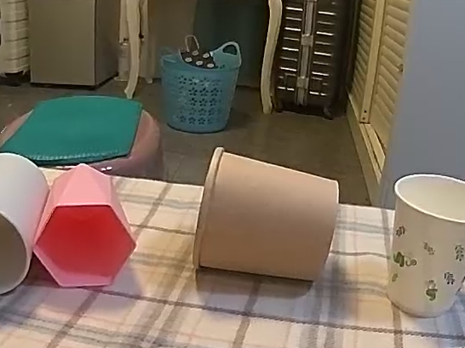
Work out how far the white cup @ (424, 267) is from the camera's viewpoint. In centimetres, please. Answer in JSON. -> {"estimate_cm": 31.9}
From this photo, how wide is the brown paper cup @ (268, 220), in centimetres? Answer in JSON. -> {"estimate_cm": 8.7}
I'd like to know the distance between the white cup @ (424, 267) and the brown paper cup @ (268, 220). In centimetres, please. Answer in JSON. -> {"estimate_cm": 10.7}
